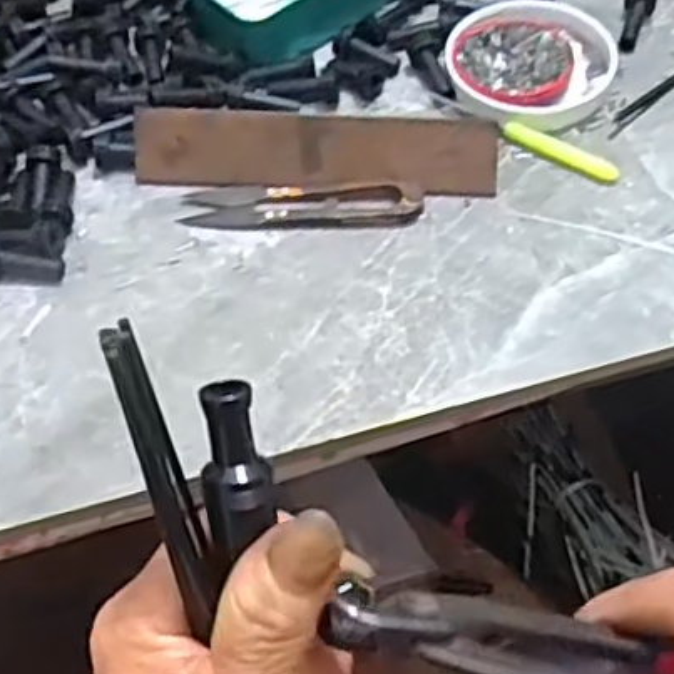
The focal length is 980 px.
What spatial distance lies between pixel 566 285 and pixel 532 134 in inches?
3.81

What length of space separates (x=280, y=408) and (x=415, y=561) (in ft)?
2.750

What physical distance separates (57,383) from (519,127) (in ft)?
0.871

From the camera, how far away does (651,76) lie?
54.7cm

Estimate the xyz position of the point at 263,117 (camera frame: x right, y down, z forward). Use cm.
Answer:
(-3.7, -11.0, 50.4)

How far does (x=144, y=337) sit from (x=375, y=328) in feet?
0.350

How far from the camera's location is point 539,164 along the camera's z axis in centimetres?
50.6

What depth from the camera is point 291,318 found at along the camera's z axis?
0.458m

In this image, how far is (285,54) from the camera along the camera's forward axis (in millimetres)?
550

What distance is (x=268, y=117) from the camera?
1.651 feet

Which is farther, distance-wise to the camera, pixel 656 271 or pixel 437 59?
pixel 437 59

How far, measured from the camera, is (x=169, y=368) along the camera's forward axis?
1.452 feet

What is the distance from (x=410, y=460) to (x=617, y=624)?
0.981 m

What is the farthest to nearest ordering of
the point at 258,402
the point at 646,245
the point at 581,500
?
the point at 581,500 → the point at 646,245 → the point at 258,402

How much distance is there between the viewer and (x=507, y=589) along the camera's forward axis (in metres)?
1.208

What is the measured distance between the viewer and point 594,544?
1.177 meters

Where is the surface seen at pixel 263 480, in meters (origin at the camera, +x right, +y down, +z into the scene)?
(-0.019, 0.037, 0.253)

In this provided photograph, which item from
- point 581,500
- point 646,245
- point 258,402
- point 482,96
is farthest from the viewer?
point 581,500

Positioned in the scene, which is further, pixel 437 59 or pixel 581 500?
pixel 581 500

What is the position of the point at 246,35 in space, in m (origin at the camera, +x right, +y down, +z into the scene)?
(-0.049, -0.163, 0.546)

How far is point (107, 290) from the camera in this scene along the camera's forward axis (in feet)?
1.556

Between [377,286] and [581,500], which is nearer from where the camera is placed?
[377,286]

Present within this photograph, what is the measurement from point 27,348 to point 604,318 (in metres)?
0.266
